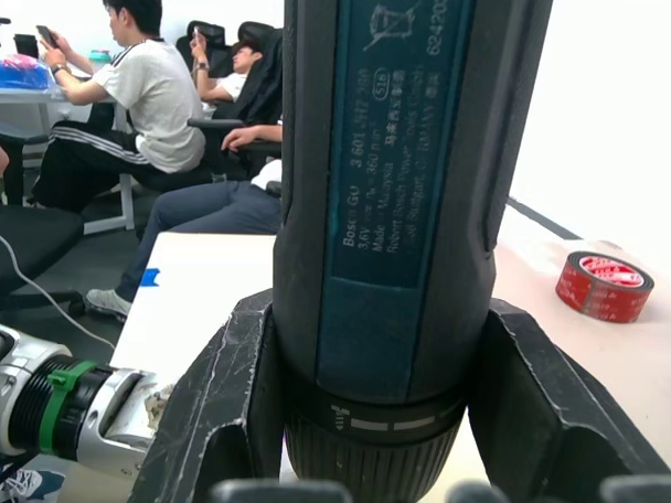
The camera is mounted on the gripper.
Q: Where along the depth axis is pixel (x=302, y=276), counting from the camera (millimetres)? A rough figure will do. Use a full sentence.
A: The camera is separated from pixel (x=302, y=276) by 65mm.
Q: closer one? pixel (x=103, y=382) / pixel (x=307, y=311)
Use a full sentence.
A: Of pixel (x=103, y=382) and pixel (x=307, y=311), the one in front from the camera's view is pixel (x=307, y=311).
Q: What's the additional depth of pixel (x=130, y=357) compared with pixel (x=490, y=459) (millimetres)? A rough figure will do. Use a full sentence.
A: Measured from the camera, pixel (x=130, y=357) sits behind pixel (x=490, y=459) by 323mm.
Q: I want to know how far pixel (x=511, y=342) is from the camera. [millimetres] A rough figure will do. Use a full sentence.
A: The image puts pixel (x=511, y=342) at a depth of 68mm.
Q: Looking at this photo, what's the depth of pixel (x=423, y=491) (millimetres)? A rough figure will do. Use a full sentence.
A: The distance between the lens and pixel (x=423, y=491) is 84mm.
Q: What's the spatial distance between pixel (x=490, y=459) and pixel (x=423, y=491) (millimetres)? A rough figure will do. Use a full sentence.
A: The distance of pixel (x=490, y=459) from pixel (x=423, y=491) is about 18mm.
